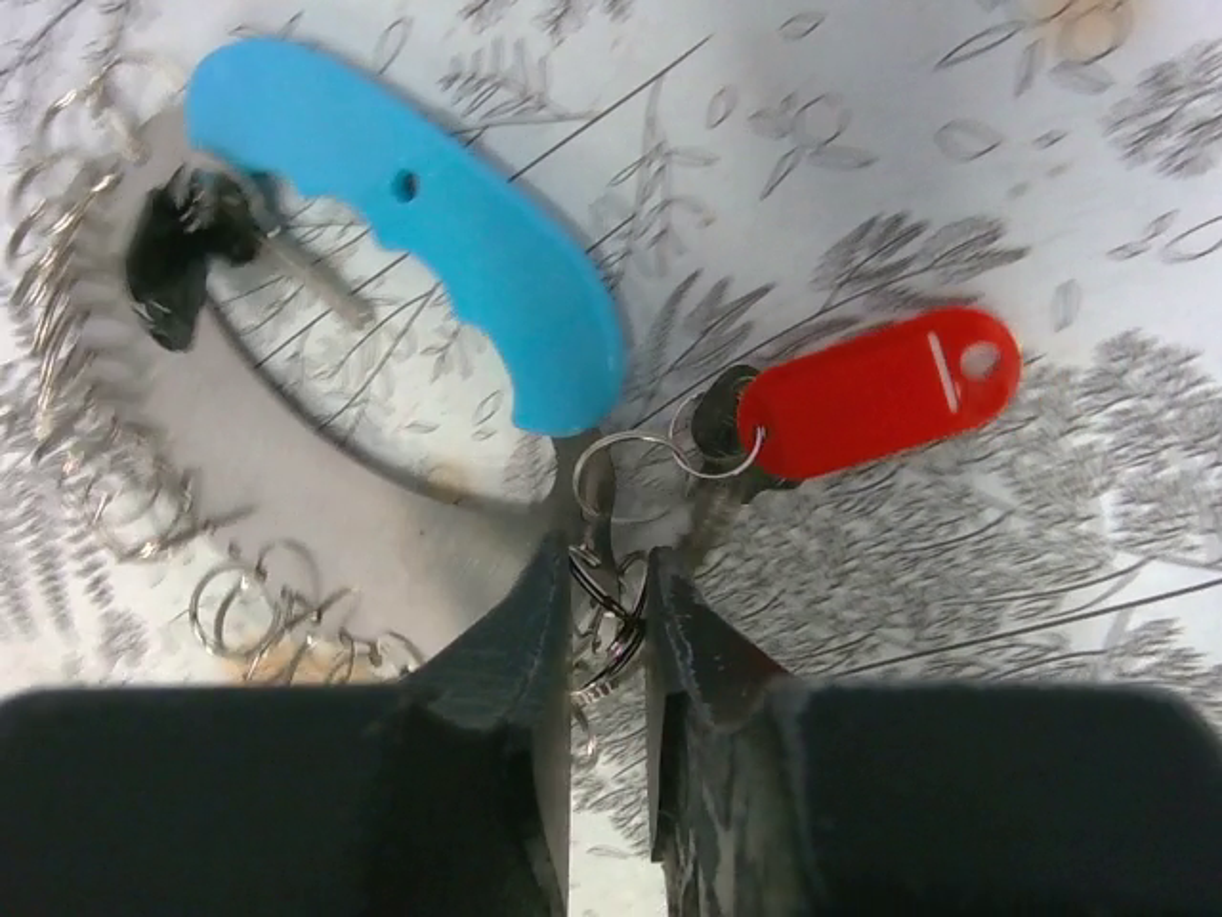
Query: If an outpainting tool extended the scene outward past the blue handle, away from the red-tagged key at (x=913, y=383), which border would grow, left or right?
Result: left
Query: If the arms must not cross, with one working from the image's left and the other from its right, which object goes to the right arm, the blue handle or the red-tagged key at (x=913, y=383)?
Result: the red-tagged key
